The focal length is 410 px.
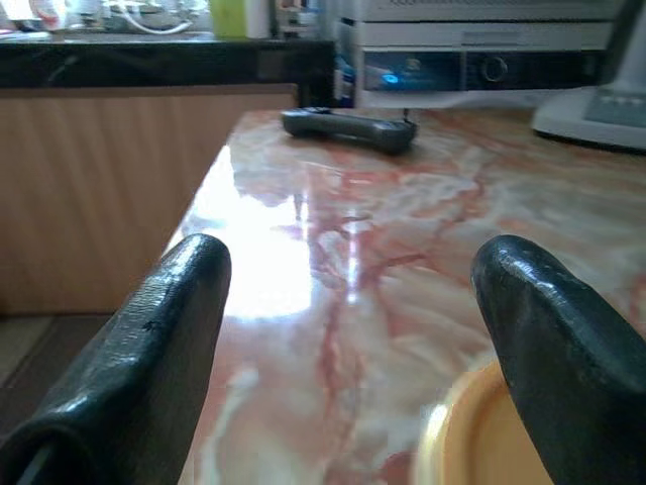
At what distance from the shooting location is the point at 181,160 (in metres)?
1.075

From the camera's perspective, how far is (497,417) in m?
0.149

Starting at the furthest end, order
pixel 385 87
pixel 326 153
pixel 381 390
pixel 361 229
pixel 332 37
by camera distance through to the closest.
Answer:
pixel 332 37
pixel 385 87
pixel 326 153
pixel 361 229
pixel 381 390

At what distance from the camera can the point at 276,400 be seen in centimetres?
21.4

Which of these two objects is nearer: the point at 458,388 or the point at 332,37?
the point at 458,388

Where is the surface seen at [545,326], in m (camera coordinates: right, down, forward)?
(0.039, 0.015, 0.071)

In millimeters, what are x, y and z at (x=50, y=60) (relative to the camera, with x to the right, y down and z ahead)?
(-654, -426, 949)

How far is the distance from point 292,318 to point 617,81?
712mm

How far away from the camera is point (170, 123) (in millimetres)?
1025

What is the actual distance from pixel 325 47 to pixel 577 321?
1.010 meters

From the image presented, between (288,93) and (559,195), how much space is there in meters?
0.729

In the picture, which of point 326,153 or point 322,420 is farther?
point 326,153

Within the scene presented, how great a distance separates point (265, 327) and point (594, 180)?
0.444 m

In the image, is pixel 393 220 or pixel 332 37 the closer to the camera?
pixel 393 220

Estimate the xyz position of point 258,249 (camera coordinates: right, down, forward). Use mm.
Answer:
(-59, 7, 349)

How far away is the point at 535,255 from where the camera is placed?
0.087 m

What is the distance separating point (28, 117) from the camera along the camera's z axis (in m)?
1.009

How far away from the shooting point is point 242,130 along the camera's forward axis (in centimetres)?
67.8

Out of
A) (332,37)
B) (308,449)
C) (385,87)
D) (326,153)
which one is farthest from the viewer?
(332,37)

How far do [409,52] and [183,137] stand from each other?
1.943 feet

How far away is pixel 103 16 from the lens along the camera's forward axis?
1.329m

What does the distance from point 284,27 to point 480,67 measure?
0.493m

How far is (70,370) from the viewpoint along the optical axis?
2.30 inches
